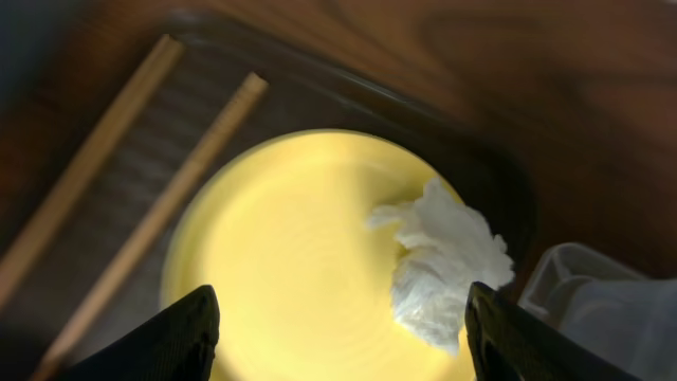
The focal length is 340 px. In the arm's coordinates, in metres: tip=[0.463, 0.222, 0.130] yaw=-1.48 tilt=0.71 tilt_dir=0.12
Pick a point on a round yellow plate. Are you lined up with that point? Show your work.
Round yellow plate: pixel (276, 242)
Where the gripper would land if lowered straight down: (342, 298)
Error right in the picture ≈ -0.045 m
Error up in the picture ≈ 0.036 m
Picture right, in the arm's axes = (cos(yaw), sin(yaw)) = (cos(-1.48), sin(-1.48)) = (0.091, -0.996)
Picture up, in the arm's axes = (-sin(yaw), cos(yaw)) = (0.996, 0.091)
Move = error right × picture right + error up × picture up = -0.045 × (0.091, -0.996) + 0.036 × (0.996, 0.091) = (0.032, 0.048) m
Goal = tip + move = (0.463, 0.222) + (0.032, 0.048) = (0.495, 0.270) m
Distance to move = √(0.032² + 0.048²) = 0.058 m
Lined up (within 0.02 m)? 0.058 ≥ 0.02, so no
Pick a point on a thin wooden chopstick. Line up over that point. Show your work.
Thin wooden chopstick: pixel (22, 255)
Where the gripper would land if lowered straight down: (342, 298)
Error right in the picture ≈ -0.226 m
Error up in the picture ≈ 0.028 m
Picture right, in the arm's axes = (cos(yaw), sin(yaw)) = (cos(-1.48), sin(-1.48)) = (0.091, -0.996)
Picture up, in the arm's axes = (-sin(yaw), cos(yaw)) = (0.996, 0.091)
Move = error right × picture right + error up × picture up = -0.226 × (0.091, -0.996) + 0.028 × (0.996, 0.091) = (0.007, 0.228) m
Goal = tip + move = (0.463, 0.222) + (0.007, 0.228) = (0.470, 0.450) m
Distance to move = √(0.007² + 0.228²) = 0.228 m
Lined up to begin with (within 0.02 m)? 0.228 ≥ 0.02, so no
